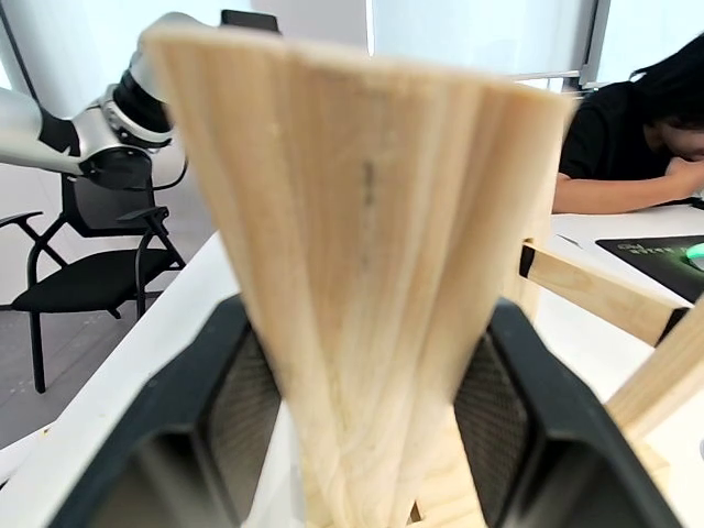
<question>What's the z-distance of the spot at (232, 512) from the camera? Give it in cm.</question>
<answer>6.3 centimetres</answer>
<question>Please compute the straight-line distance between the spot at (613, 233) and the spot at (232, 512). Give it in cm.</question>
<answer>78.3 centimetres</answer>
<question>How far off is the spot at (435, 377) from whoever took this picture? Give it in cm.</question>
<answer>7.3 centimetres</answer>
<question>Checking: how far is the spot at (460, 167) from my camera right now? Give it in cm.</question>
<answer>5.3 centimetres</answer>
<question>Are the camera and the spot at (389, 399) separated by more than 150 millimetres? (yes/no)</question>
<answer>no</answer>
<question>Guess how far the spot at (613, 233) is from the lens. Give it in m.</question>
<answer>0.642 metres</answer>
